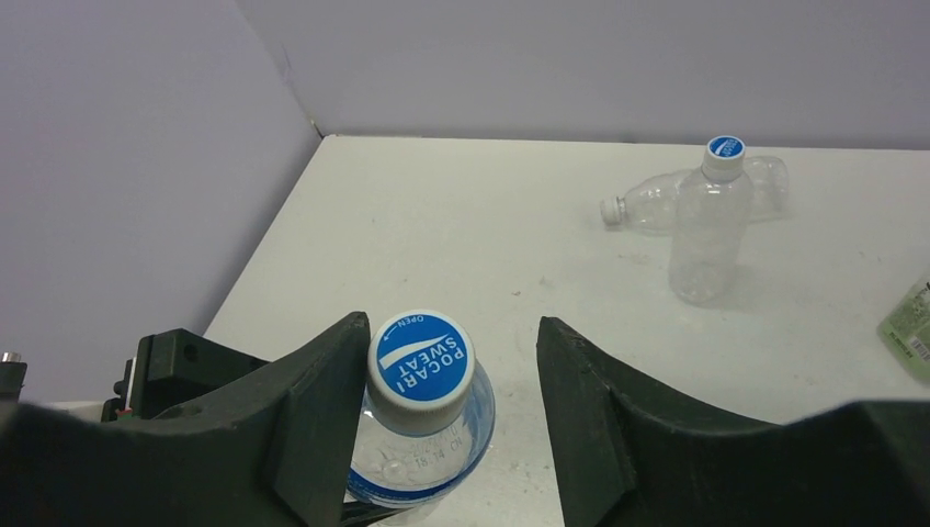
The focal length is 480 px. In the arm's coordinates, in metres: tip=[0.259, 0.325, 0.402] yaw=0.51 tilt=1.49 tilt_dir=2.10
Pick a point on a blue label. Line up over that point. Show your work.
Blue label: at (424, 357)
Where the gripper would land: (562, 510)
Gap right in the image: about -0.005 m
Gap up in the image: about -0.017 m (measured in the arm's xy plane; from this camera angle, the point appears above the landing spot)
Image right, in the arm's axes = (cos(yaw), sin(yaw)) = (cos(0.51), sin(0.51)) = (0.873, 0.488)
Image up, in the arm's axes = (-sin(yaw), cos(yaw)) = (-0.488, 0.873)
Move = gap right * image right + gap up * image up = -0.005 * (0.873, 0.488) + (-0.017) * (-0.488, 0.873) = (0.004, -0.017) m
Target = tip + move = (0.259, 0.325) + (0.004, -0.017) = (0.263, 0.308) m
Length of the move = sqrt(0.004^2 + (-0.017)^2) = 0.017 m
Already lined up (within 0.02 m)? 0.017 < 0.02, so yes
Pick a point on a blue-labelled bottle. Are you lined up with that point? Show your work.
Blue-labelled bottle: at (428, 405)
Where the gripper would land: (562, 510)
Gap right in the image: about -0.004 m
Gap up in the image: about -0.030 m (measured in the arm's xy plane; from this camera angle, the point appears above the landing spot)
Image right, in the arm's axes = (cos(yaw), sin(yaw)) = (cos(0.51), sin(0.51)) = (0.873, 0.488)
Image up, in the arm's axes = (-sin(yaw), cos(yaw)) = (-0.488, 0.873)
Move = gap right * image right + gap up * image up = -0.004 * (0.873, 0.488) + (-0.030) * (-0.488, 0.873) = (0.011, -0.028) m
Target = tip + move = (0.259, 0.325) + (0.011, -0.028) = (0.270, 0.297) m
Length of the move = sqrt(0.011^2 + (-0.028)^2) = 0.030 m
Lined up (within 0.02 m)? 0.030 >= 0.02, so no
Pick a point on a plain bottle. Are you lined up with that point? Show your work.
Plain bottle: at (715, 191)
Where the gripper would land: (562, 510)
Gap right in the image: about 0.176 m
Gap up in the image: about 0.221 m
Image right, in the arm's axes = (cos(yaw), sin(yaw)) = (cos(0.51), sin(0.51)) = (0.873, 0.488)
Image up, in the arm's axes = (-sin(yaw), cos(yaw)) = (-0.488, 0.873)
Move = gap right * image right + gap up * image up = 0.176 * (0.873, 0.488) + 0.221 * (-0.488, 0.873) = (0.046, 0.279) m
Target = tip + move = (0.259, 0.325) + (0.046, 0.279) = (0.305, 0.604) m
Length of the move = sqrt(0.046^2 + 0.279^2) = 0.283 m
Lined up (within 0.02 m)? 0.283 >= 0.02, so no
